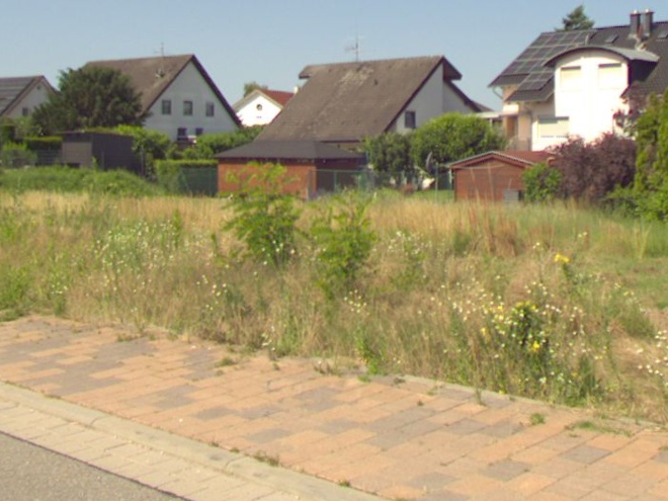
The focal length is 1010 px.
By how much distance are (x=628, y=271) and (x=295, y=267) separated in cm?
1369

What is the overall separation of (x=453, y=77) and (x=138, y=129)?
2346 cm

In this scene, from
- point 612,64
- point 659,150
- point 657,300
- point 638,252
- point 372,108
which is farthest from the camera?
point 372,108

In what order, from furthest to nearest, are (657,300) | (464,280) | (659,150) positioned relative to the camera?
1. (659,150)
2. (657,300)
3. (464,280)

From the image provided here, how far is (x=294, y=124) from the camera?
7374cm

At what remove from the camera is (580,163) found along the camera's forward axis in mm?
35997

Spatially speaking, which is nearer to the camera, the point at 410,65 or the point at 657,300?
the point at 657,300

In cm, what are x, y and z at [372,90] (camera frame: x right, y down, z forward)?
(284, -1127, 7207)

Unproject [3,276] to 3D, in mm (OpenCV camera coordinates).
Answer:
(-3307, 239, 10144)

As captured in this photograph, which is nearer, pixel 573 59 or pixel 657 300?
pixel 657 300

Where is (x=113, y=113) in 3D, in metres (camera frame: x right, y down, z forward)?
(-15.87, -9.66, 72.00)

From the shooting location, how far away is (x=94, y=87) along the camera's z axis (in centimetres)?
7088

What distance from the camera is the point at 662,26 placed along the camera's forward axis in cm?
6036

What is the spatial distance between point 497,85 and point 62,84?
1253 inches

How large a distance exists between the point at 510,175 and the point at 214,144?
41.0 meters

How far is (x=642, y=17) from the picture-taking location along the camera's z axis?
198ft

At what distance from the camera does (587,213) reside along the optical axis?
30.5 m

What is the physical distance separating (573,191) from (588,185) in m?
1.74

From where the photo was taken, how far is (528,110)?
6027 cm

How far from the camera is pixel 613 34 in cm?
6231

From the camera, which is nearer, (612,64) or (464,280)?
(464,280)

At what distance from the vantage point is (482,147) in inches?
1681

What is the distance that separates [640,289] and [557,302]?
9.76ft
